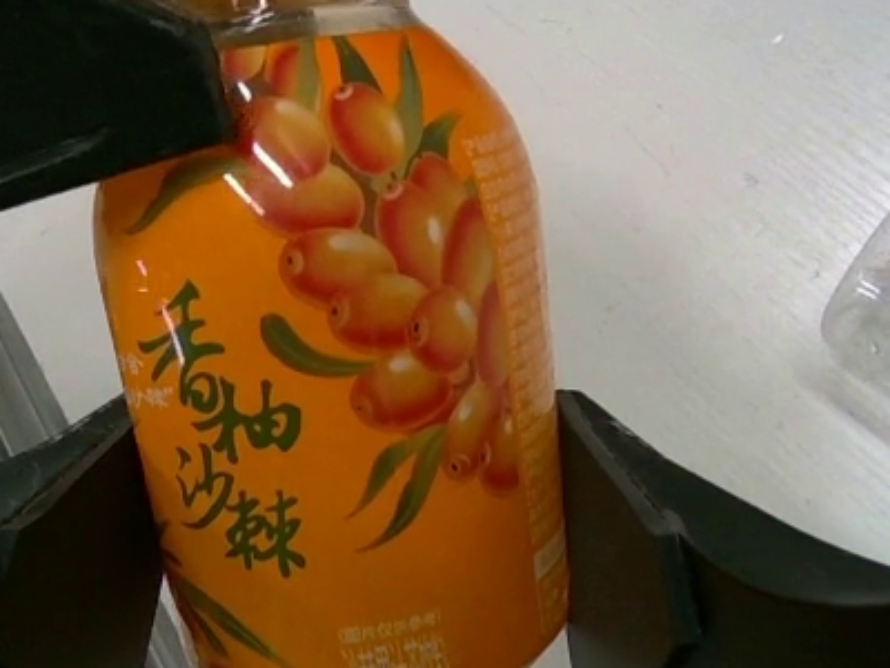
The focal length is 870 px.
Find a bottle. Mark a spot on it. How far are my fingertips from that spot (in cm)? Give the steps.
Where the fingertips would meet: pixel (366, 411), depth ≈ 14.9 cm
Bottle: pixel (325, 283), depth ≈ 10.2 cm
Ahead = object depth − fingertip depth = 10.2 − 14.9 = -4.7 cm
Right of the fingertips ≈ -0.3 cm
Down from the fingertips ≈ -2.0 cm
Distance = √(ahead² + right² + down²) = √((-4.7)² + (-0.3)² + (-2.0)²) = 5.1 cm
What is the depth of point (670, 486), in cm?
9.8
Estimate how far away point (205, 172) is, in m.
0.103
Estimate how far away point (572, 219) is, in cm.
34.5
